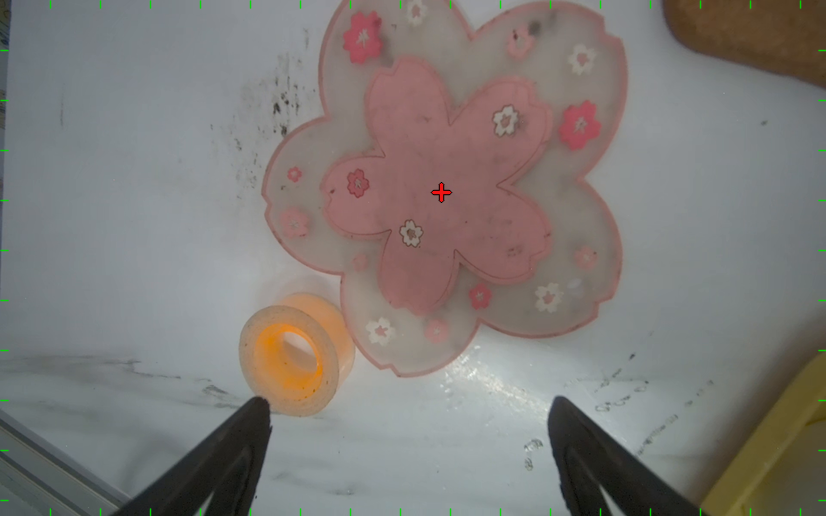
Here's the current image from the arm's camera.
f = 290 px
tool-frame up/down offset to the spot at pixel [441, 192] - Up by 0.053 m
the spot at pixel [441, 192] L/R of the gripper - Right
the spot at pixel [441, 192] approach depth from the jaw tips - 0.060 m
